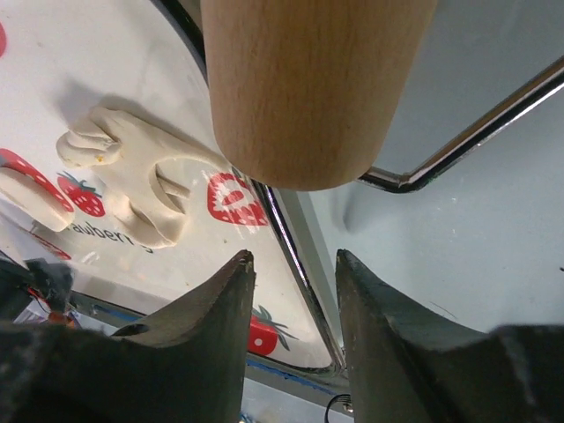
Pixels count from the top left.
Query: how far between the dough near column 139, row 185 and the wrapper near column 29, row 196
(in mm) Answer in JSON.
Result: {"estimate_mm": 134}
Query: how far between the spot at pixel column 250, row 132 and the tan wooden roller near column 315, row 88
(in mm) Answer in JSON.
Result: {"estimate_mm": 17}
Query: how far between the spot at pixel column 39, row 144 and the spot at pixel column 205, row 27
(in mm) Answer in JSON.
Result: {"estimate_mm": 175}
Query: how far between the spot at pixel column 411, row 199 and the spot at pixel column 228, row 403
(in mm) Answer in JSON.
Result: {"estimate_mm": 81}
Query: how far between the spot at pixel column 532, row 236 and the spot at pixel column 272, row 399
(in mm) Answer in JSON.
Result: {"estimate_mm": 398}
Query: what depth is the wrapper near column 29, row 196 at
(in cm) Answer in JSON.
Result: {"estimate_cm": 25.2}
